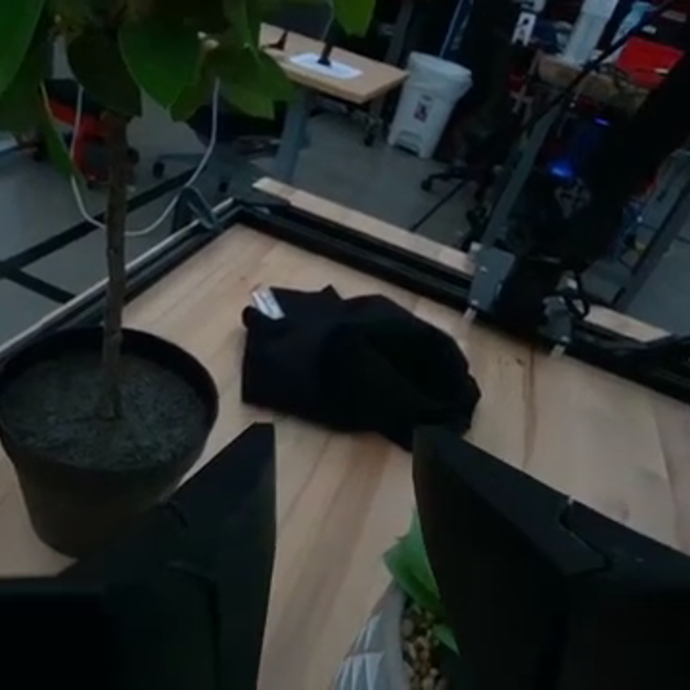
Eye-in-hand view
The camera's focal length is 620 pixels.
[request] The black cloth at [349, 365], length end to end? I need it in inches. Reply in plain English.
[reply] Roughly 8 inches.
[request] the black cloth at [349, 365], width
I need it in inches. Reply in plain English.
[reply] That'd be about 5 inches.
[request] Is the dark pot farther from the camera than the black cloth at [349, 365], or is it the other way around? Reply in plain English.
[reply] The black cloth, it's more distant.
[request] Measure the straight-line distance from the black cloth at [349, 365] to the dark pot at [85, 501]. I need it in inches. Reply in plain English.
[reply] About 10 inches, straight-line.
